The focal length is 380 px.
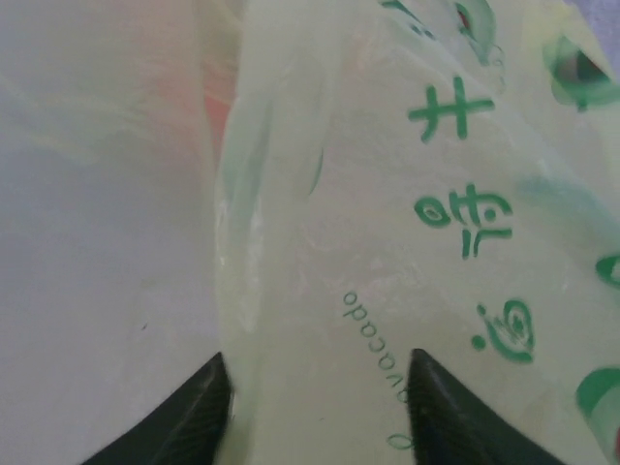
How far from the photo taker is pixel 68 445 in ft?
0.686

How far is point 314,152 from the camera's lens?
0.255 m

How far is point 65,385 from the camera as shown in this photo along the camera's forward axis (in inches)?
8.86

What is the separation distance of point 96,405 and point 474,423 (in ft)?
0.737

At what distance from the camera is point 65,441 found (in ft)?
0.690

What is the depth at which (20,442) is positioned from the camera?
213 mm

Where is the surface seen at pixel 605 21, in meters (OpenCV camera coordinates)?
(0.247, -0.179, 0.318)

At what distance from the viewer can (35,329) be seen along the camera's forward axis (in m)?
0.244

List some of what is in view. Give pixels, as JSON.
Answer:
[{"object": "printed film", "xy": [387, 242]}]

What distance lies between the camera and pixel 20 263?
263mm

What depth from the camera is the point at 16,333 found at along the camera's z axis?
0.244 m

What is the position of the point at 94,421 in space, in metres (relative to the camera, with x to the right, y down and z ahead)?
(-0.125, 0.108, 0.214)

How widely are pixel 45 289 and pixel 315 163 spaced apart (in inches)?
7.98
